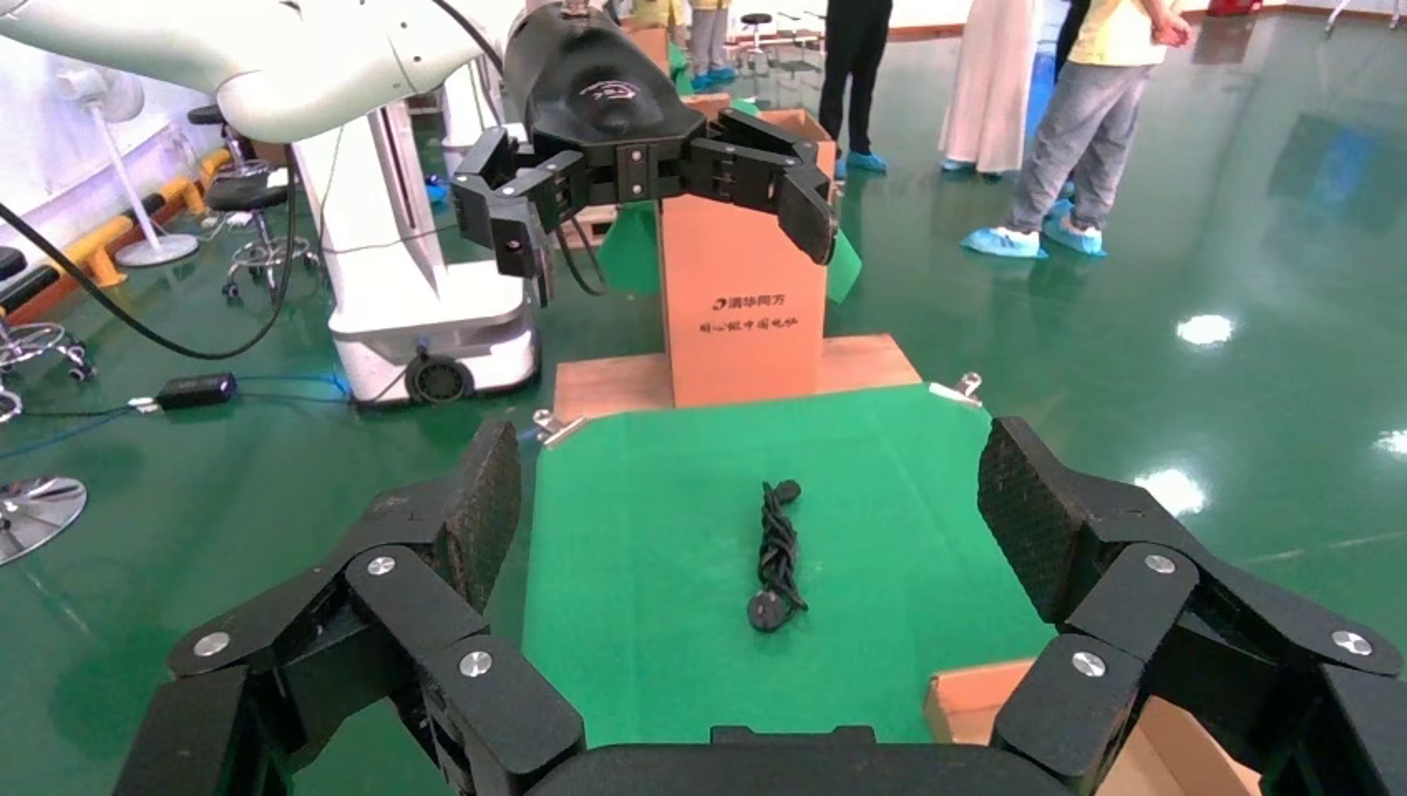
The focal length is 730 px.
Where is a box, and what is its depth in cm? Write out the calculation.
Pixel: (745, 286)
Edges: (665, 303), (826, 292)
Apparent span = sqrt((826 - 665)^2 + (303 - 292)^2) = 161 px
Actual span: about 39.9 cm
Depth = focal length * actual span / apparent span = 730 * 39.9 / 161 = 180.9 cm
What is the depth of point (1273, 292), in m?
2.578
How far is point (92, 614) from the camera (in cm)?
161.0
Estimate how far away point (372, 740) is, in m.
1.320
